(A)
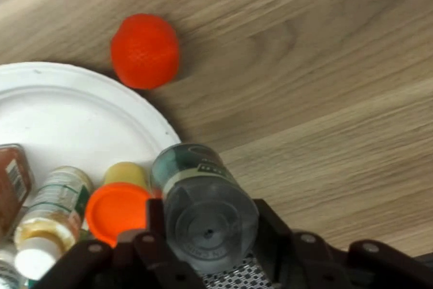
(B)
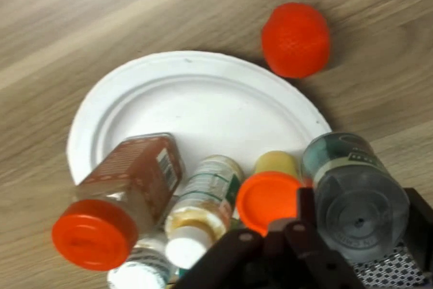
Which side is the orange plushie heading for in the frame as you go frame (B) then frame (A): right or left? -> Left.
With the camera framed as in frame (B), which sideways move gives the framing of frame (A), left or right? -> Right.
